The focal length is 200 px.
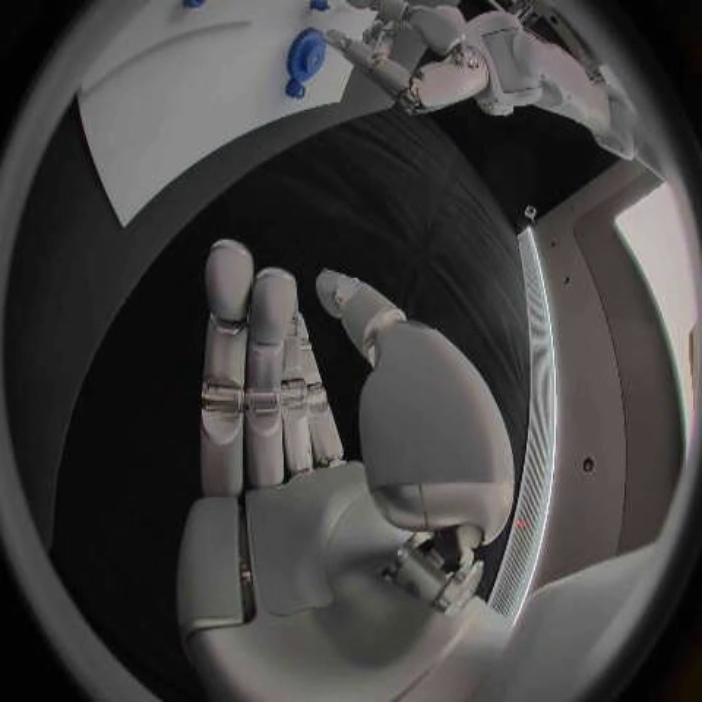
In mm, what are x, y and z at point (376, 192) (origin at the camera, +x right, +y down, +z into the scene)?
(177, -701, 948)

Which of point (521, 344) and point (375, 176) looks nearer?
point (375, 176)

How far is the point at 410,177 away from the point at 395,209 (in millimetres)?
402

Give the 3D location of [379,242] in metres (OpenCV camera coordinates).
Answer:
(0.167, -0.415, 0.879)

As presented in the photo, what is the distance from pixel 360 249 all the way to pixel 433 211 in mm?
745

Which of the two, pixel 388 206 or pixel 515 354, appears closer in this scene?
pixel 388 206

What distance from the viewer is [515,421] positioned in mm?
1103

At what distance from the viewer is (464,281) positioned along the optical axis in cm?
110.7

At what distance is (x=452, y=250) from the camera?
1128mm

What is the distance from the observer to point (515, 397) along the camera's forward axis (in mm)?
1147

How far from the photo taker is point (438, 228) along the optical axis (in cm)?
111.1

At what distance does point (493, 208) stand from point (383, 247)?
2177 mm

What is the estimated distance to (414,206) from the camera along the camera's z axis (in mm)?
1058

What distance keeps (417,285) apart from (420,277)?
0.189ft

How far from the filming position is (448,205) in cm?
125.5

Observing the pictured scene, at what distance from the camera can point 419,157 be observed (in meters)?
1.270

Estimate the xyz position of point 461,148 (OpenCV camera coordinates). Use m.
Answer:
(1.639, -2.274, 1.909)

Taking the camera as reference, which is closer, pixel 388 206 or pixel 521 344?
pixel 388 206

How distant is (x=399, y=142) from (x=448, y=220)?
65.9cm

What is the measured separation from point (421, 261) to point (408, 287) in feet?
0.649

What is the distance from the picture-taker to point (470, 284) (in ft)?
3.716
